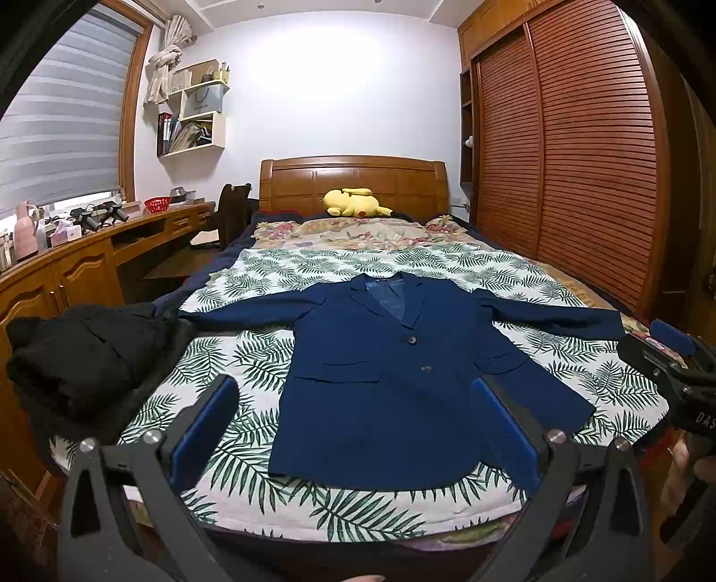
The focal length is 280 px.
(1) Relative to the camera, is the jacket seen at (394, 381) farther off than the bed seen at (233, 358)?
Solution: Nope.
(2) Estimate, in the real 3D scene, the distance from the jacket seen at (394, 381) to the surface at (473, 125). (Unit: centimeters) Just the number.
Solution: 194.1
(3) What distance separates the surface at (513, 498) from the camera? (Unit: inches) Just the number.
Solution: 8.0
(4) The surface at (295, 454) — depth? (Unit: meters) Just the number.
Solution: 0.266
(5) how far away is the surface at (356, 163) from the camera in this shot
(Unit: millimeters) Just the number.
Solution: 1979
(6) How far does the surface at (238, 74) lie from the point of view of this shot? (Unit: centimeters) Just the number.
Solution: 159.9
